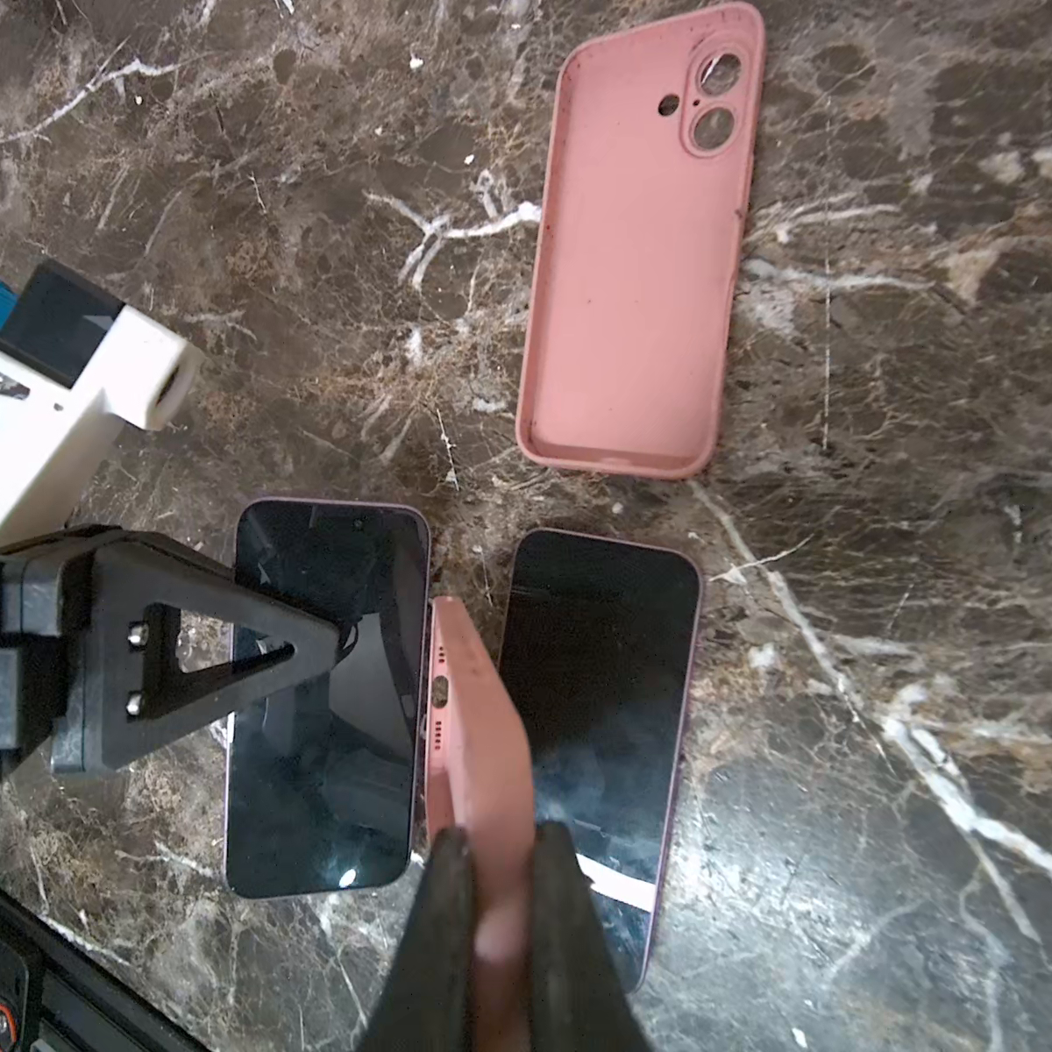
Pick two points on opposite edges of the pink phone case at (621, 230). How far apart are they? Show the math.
True size ≈ 7.5 cm
Edge pixels: (542, 221), (739, 245)
Size in the image = √((739 - 542)² + (245 - 221)²) = 198 px
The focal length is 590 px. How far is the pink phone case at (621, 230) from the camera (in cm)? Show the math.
Distance from the camera = focal length · true size / size in the image = 590 · 7.5 / 198 = 22.3 cm
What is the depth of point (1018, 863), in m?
0.166
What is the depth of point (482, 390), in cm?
24.6
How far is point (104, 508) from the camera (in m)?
0.357
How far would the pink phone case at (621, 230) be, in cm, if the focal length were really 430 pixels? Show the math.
Distance from the camera = focal length · true size / size in the image = 430 · 7.5 / 198 = 16.3 cm
